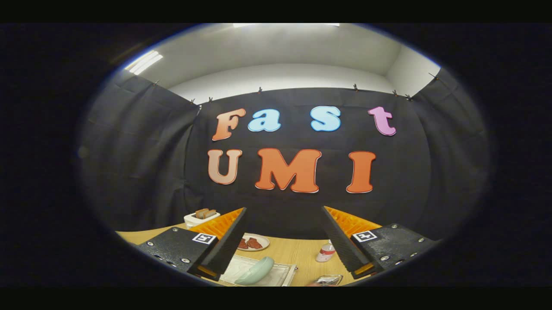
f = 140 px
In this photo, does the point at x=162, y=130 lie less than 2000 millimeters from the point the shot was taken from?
Yes
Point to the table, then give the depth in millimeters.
x=302, y=256, 541 millimeters
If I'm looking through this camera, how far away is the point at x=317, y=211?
636 millimeters
